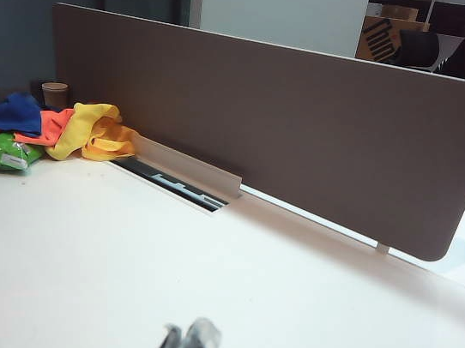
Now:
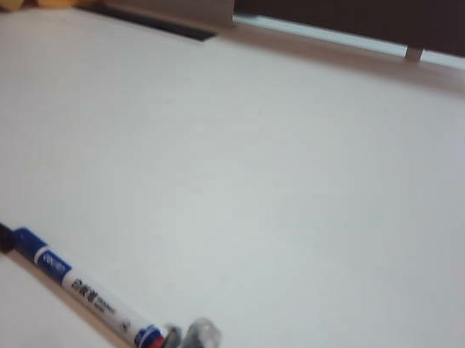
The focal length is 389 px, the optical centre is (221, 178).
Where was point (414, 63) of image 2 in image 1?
[383, 255]
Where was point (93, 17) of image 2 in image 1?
[125, 174]
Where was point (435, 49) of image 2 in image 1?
[399, 249]
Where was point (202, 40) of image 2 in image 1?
[212, 211]
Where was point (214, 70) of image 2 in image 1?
[218, 248]
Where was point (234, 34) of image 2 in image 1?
[239, 205]
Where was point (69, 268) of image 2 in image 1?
out of view
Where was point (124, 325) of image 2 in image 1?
out of view
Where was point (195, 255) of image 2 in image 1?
out of view
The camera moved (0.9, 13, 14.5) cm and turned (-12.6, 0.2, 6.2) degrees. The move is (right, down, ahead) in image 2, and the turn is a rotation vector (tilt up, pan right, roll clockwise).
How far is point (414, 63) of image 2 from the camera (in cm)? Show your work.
Match in image 1: (383, 255)
Lens distortion: small
Corrected for the turn = (383, 255) rotated by (12.6, -0.2, -6.2) degrees = (382, 151)
Shift in y = 151 - 63 = 88 px
Pixels from centre = 151 - 178 = -27 px
Depth = (focal length * move down - pixels from centre * move ahead) / shift = (389 * 13 - (-27) * 14.5) / 88 = (5057 - (-391.5)) / 88 = 5448.5 / 88 = 61.9 cm
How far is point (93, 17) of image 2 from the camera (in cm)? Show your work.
Match in image 1: (125, 174)
Lens distortion: small
Corrected for the turn = (125, 174) rotated by (12.6, -0.2, -6.2) degrees = (117, 98)
Shift in y = 98 - 17 = 81 px
Pixels from centre = 98 - 178 = -80 px
Depth = (focal length * move down - pixels from centre * move ahead) / shift = (389 * 13 - (-80) * 14.5) / 81 = (5057 - (-1160)) / 81 = 6217 / 81 = 76.8 cm
